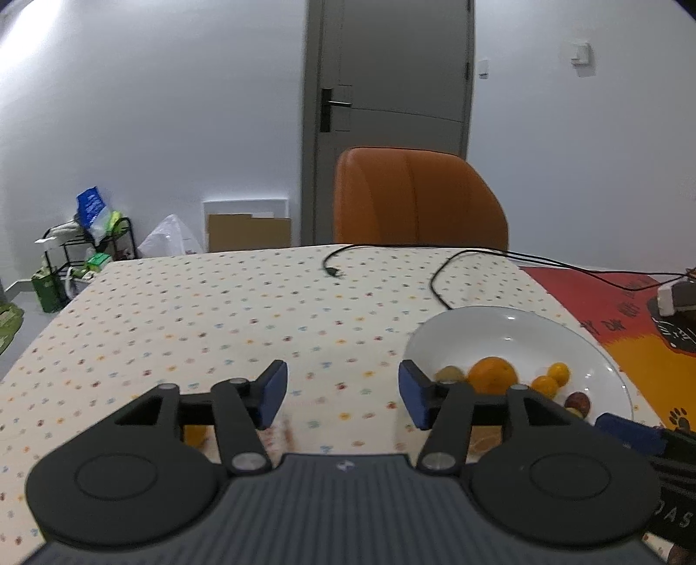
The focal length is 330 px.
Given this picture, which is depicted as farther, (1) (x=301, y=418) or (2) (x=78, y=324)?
(2) (x=78, y=324)

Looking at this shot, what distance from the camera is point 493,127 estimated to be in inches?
51.16

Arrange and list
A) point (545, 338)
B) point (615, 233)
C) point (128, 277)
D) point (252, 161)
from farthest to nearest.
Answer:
point (252, 161) > point (615, 233) > point (128, 277) > point (545, 338)

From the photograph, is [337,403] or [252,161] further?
[252,161]

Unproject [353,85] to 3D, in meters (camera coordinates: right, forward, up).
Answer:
(0.044, 1.371, 1.010)

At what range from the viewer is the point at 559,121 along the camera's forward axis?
33.63 inches

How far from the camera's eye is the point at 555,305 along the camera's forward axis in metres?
0.380

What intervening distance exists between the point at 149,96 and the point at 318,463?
1.864m

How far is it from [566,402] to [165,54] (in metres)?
1.939

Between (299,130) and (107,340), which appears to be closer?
(107,340)

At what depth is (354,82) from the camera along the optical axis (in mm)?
1362

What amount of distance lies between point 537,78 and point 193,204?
174.3cm

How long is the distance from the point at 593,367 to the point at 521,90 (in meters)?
1.319

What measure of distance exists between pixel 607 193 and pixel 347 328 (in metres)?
0.944

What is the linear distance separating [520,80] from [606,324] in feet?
3.968

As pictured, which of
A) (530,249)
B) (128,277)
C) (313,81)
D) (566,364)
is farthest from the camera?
(313,81)

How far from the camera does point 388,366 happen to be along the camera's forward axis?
0.916 feet

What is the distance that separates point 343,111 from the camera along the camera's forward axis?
1432 millimetres

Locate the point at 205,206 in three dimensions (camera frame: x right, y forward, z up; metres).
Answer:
(-0.734, 1.553, 0.441)

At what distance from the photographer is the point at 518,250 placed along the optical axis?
48.37 inches

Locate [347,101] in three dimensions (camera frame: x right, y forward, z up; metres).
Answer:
(0.016, 1.407, 0.936)

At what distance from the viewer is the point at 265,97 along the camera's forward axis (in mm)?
1354

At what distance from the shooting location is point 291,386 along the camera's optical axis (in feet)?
0.840
